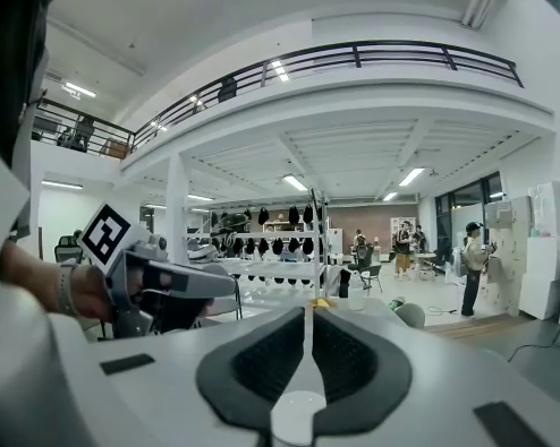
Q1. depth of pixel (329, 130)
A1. Along the camera's viewing axis, pixel (329, 130) is 2.31 meters out.

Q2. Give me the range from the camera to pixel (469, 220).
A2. Pixel (469, 220) appears at a camera distance of 2.53 meters.

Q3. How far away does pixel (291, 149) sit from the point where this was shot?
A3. The distance between the lens and pixel (291, 149) is 2.78 meters.

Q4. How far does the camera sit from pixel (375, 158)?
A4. Pixel (375, 158) appears at a camera distance of 3.02 meters.

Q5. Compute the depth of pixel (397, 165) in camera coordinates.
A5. The camera sees pixel (397, 165) at a depth of 3.05 meters.

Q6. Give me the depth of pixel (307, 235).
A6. The range from the camera to pixel (307, 235) is 1.69 meters.

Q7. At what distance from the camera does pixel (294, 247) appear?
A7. The distance between the lens and pixel (294, 247) is 2.39 meters.

